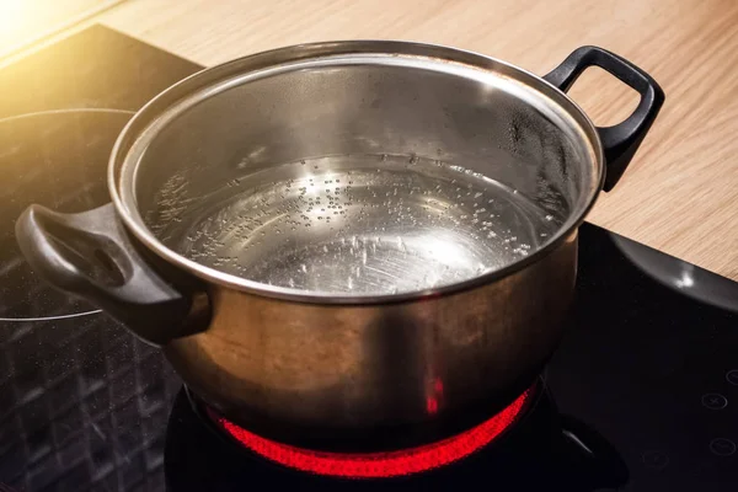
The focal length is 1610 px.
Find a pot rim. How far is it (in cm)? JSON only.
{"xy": [315, 54], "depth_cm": 75.3}
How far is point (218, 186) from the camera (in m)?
0.79
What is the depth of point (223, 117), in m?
0.75
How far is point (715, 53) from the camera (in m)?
0.95
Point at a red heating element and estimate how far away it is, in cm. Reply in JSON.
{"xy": [380, 459], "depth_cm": 69.4}
